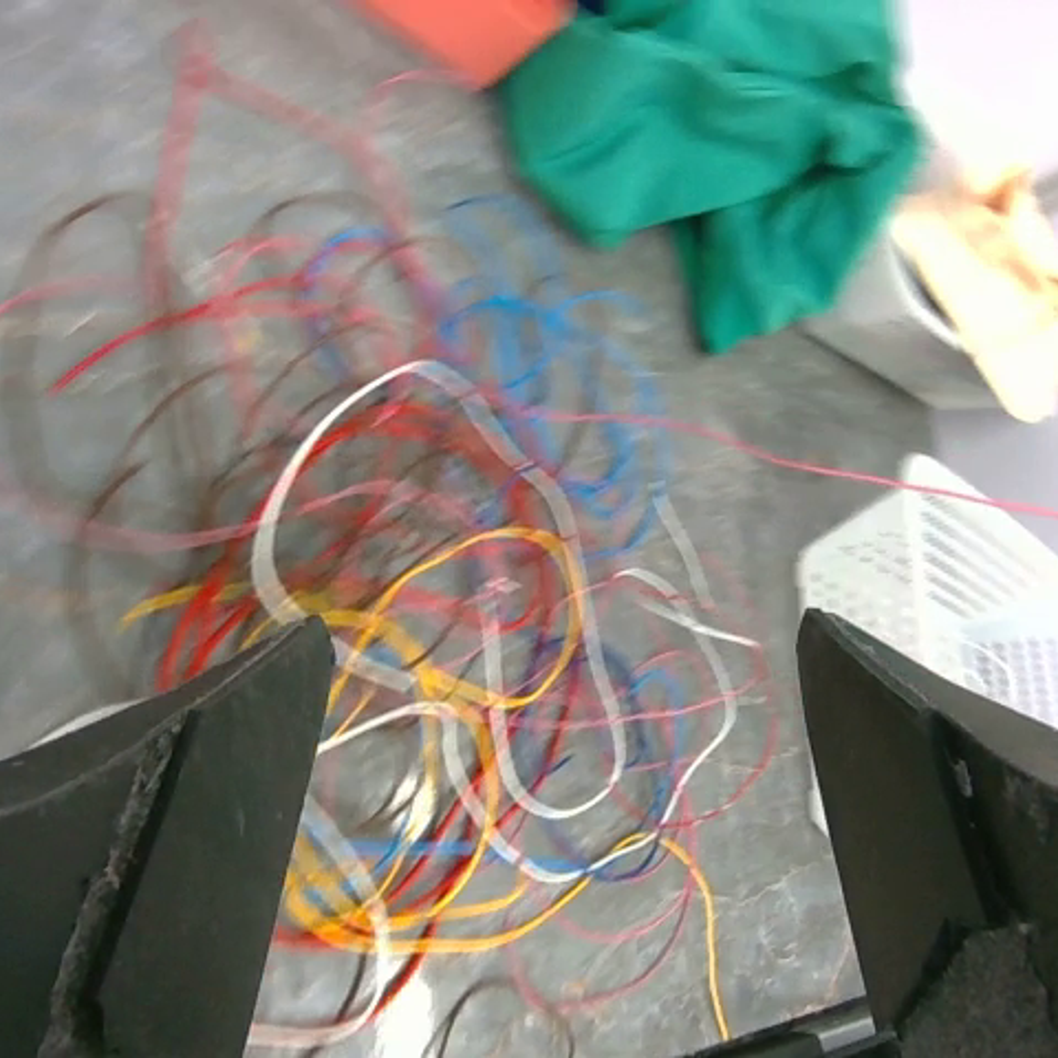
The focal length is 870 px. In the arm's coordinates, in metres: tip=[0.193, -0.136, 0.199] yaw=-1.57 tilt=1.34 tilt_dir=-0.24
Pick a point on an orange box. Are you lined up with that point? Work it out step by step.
Orange box: pixel (479, 38)
Going straight down, the gripper lands at: (143, 739)
Error right in the picture: about 0.094 m
Error up in the picture: about 0.360 m
Picture right, in the arm's axes = (cos(yaw), sin(yaw)) = (cos(-1.57), sin(-1.57)) = (0.001, -1.000)
Picture up, in the arm's axes = (-sin(yaw), cos(yaw)) = (1.000, 0.001)
Move = error right * picture right + error up * picture up = 0.094 * (0.001, -1.000) + 0.360 * (1.000, 0.001) = (0.360, -0.094) m
Target = tip + move = (0.193, -0.136) + (0.360, -0.094) = (0.553, -0.230) m
Distance to move = sqrt(0.360^2 + (-0.094)^2) = 0.372 m
Lined up (within 0.02 m)? 0.372 >= 0.02, so no
